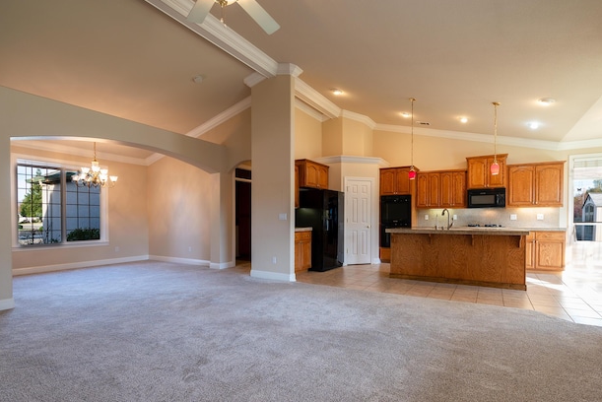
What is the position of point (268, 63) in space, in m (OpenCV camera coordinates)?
(-0.58, -2.43, 5.63)

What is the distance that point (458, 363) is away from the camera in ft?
8.27

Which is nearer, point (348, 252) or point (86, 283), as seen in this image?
point (86, 283)

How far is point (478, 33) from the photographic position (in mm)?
3642

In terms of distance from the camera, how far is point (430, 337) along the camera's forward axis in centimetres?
304

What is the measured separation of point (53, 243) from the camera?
7.07 metres

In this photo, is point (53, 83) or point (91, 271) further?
point (91, 271)

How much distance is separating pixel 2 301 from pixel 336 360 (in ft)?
14.0

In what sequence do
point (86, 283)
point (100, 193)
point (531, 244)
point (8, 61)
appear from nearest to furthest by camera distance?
point (8, 61) < point (86, 283) < point (531, 244) < point (100, 193)

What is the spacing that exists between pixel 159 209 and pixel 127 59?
4485 millimetres

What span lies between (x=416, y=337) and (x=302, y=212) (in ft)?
13.8

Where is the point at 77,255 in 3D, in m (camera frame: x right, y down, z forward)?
(-5.23, 1.28, 7.39)

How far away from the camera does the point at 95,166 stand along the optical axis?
6777mm

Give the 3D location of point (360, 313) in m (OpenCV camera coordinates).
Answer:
(0.70, 1.34, 3.77)

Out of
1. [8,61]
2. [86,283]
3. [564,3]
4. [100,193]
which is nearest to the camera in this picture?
[564,3]

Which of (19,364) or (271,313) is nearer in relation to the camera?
(19,364)

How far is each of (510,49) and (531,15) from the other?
2.22 feet

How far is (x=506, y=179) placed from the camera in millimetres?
7113

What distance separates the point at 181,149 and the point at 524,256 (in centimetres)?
627

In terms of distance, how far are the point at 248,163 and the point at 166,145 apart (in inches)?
104

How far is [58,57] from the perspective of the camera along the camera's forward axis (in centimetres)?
469

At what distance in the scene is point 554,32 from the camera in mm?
3379

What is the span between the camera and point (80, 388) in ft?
7.01
